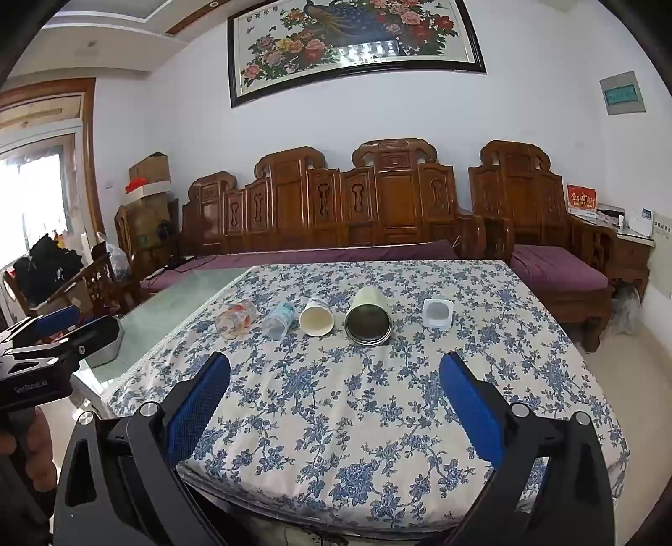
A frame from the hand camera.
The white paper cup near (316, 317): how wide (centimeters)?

I'd estimate 7.4 cm.

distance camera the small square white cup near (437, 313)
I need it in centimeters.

Somewhere near 50.8 cm.

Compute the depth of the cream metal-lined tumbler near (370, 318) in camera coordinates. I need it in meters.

The cream metal-lined tumbler near (370, 318) sits about 0.500 m away.

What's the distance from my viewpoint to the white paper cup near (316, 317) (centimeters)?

53.8 cm.

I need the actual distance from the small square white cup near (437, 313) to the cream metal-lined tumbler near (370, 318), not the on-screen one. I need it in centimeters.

Around 14.5 cm, point to point.

